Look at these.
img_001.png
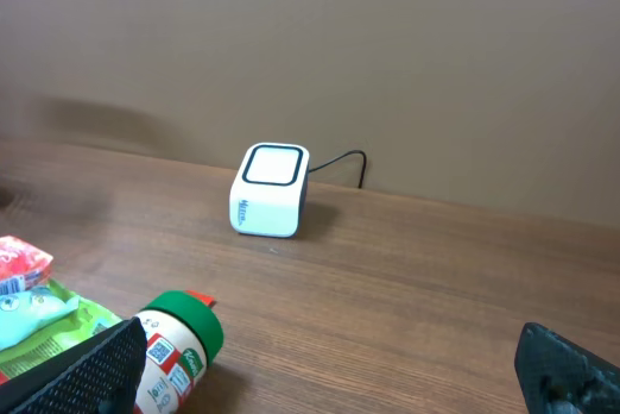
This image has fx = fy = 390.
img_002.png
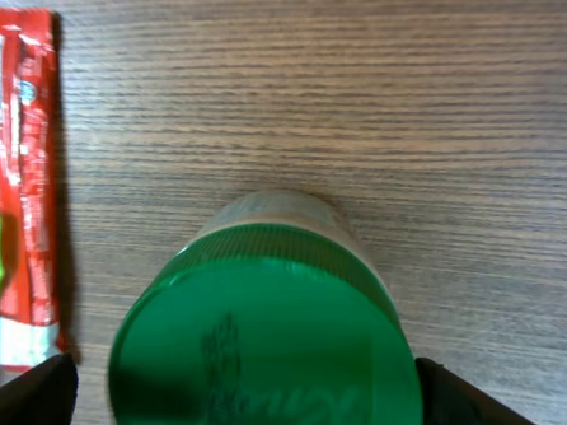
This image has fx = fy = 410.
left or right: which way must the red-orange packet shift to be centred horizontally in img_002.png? Right.
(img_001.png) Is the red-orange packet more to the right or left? Left.
